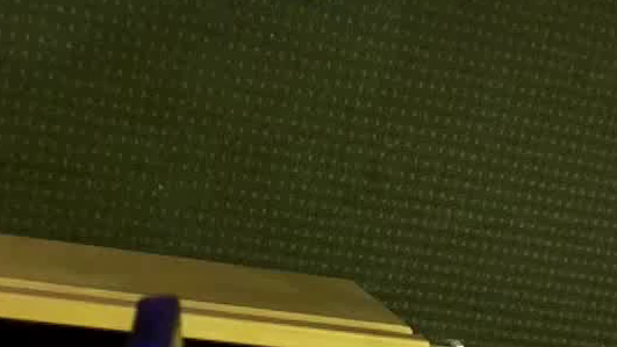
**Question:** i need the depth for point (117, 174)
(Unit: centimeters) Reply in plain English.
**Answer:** From where the picture was taken, point (117, 174) is about 132.8 cm away.

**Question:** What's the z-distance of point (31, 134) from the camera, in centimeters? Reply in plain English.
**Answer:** Looking through the camera, point (31, 134) is about 128.4 cm away.

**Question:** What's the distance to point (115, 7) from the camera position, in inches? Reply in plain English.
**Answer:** The estimated depth of point (115, 7) from the camera is 51.0 in.

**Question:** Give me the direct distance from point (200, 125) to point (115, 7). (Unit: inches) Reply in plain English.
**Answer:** Straight-line distance, point (200, 125) to point (115, 7): 8.6 in.

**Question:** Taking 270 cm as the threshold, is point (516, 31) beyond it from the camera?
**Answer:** No

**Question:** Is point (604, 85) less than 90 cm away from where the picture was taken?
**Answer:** No

